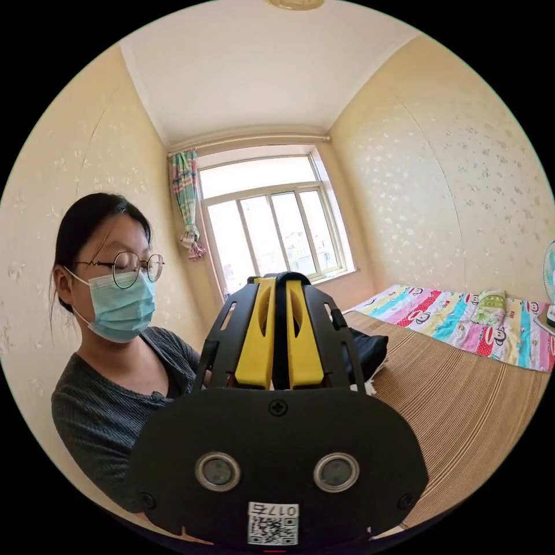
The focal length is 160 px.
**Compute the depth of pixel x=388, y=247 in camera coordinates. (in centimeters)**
The camera is 158.7 cm from pixel x=388, y=247.

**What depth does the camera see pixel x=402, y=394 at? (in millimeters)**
471 mm from the camera.

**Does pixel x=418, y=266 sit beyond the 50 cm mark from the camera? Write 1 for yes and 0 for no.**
1

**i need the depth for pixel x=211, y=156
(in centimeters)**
Pixel x=211, y=156 sits about 166.0 cm away.

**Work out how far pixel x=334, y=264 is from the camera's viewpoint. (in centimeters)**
I'd say 210.6 cm.

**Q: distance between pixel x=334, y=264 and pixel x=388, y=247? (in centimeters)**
Close to 74.7 cm.

